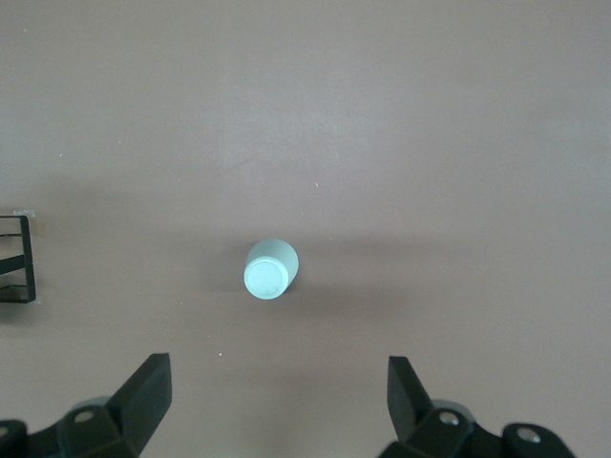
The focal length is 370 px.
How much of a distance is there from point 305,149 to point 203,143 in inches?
5.66

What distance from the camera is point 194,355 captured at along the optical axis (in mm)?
572

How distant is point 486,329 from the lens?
558 millimetres

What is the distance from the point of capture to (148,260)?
21.66 inches

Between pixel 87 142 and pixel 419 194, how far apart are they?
482 millimetres

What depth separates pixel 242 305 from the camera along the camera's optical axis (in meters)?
0.558

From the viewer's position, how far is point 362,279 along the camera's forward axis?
549 mm

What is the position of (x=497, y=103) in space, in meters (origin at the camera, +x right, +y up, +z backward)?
(0.263, 0.176, -0.509)

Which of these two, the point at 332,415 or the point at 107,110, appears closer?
the point at 107,110

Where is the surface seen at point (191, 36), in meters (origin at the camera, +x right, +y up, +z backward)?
(-0.159, 0.265, -0.502)

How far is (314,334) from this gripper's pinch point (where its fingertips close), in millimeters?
412

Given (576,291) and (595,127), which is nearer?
(595,127)

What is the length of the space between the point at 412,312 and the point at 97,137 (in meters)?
0.526

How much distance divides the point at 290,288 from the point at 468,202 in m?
0.287

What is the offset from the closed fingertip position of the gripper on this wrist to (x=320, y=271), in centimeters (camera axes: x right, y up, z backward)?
(2.9, -0.1, -38.4)

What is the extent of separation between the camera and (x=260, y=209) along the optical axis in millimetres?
536

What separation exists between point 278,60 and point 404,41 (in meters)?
0.173

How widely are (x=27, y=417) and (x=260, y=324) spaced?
41.3 cm

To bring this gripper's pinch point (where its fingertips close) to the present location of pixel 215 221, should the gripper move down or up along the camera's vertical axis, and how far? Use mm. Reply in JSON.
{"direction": "up", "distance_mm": 72}

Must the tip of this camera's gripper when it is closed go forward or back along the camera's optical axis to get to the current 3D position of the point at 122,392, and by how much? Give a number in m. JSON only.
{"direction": "back", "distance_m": 0.044}

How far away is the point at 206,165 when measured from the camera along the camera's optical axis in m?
0.528

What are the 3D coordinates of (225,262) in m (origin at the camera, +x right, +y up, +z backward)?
(-0.122, -0.048, -0.549)

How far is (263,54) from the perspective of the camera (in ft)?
1.653

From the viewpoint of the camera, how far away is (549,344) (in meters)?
0.560
